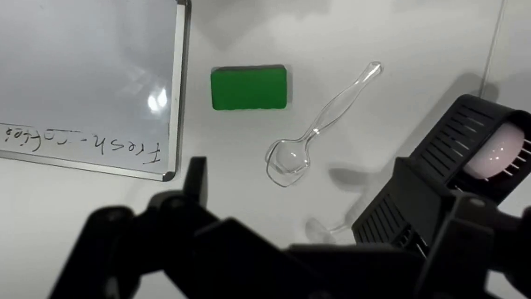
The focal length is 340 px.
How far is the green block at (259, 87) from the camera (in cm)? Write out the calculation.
Real size ≈ 10.3 cm
Edge pixels: (211, 89), (286, 86)
Apparent size = √((286 - 211)² + (89 - 86)²) = 75 px
Distance from the camera = focal length × real size / apparent size = 340 × 10.3 / 75 = 46.7 cm
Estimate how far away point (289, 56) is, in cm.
46.7
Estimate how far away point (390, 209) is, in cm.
45.4
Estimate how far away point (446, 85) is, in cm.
45.4
